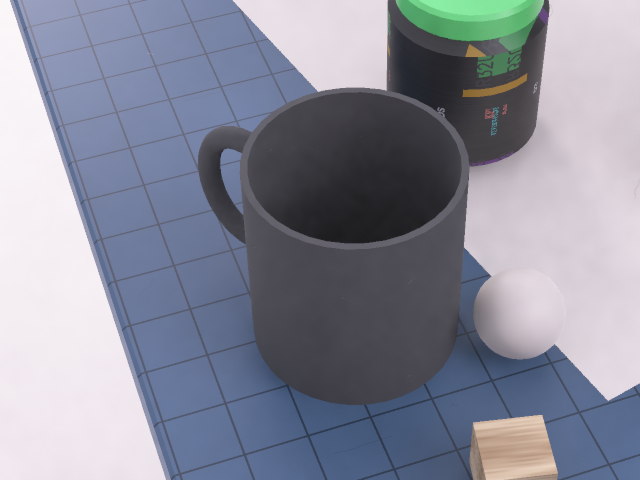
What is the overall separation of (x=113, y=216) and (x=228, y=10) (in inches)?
6.41

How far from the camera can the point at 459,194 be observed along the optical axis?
0.579 meters

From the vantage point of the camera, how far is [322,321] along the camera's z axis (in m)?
0.596

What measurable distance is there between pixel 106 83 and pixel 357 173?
0.608 feet

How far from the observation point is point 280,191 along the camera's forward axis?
2.114 feet

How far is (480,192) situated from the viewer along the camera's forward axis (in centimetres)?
71.8

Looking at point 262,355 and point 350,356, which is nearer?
point 350,356

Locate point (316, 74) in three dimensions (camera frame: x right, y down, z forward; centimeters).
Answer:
(-0.2, -8.7, 77.9)

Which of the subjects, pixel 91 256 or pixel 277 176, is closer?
pixel 277 176

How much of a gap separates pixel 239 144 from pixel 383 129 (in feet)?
0.205

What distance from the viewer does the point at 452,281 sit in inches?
24.04

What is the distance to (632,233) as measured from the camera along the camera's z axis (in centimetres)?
69.8

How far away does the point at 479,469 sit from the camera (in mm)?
589

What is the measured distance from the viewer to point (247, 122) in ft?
2.480

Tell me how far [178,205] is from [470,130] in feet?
0.476

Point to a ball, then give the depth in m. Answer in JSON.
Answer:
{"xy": [519, 313], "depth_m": 0.621}

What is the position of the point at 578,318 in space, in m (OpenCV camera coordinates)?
(0.116, 0.035, 0.664)

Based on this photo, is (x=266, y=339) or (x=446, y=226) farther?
(x=266, y=339)
